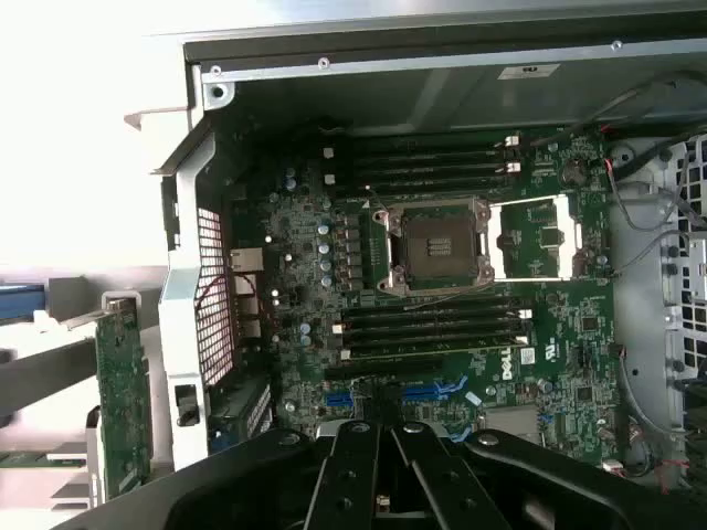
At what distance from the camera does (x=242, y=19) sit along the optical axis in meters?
0.358

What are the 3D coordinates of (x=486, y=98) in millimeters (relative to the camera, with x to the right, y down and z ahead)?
(87, -111, 281)

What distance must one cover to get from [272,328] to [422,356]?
0.123m

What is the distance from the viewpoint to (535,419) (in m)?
0.353

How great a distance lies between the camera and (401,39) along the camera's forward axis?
201 mm

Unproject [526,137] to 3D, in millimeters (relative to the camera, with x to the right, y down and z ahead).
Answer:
(137, -105, 341)

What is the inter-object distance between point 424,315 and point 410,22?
216 mm

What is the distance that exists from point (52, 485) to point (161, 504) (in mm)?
390

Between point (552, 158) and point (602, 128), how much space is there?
40 millimetres

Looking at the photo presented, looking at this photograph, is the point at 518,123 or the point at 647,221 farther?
the point at 647,221

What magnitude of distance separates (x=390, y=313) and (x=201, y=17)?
29.1cm

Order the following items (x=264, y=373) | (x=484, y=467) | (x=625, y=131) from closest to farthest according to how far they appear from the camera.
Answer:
1. (x=484, y=467)
2. (x=264, y=373)
3. (x=625, y=131)

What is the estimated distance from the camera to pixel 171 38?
0.196 meters

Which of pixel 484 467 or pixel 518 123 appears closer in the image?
pixel 484 467

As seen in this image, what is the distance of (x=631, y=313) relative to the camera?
1.218ft

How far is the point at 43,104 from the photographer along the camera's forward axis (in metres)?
0.363

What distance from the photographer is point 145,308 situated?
0.332 metres

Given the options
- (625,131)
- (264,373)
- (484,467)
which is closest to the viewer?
(484,467)

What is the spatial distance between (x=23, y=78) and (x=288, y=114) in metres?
0.251

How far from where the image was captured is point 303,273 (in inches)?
13.78

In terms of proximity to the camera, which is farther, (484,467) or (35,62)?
(35,62)

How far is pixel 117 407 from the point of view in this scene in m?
0.305

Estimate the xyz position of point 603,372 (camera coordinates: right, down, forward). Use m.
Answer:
(0.208, 0.085, 0.357)
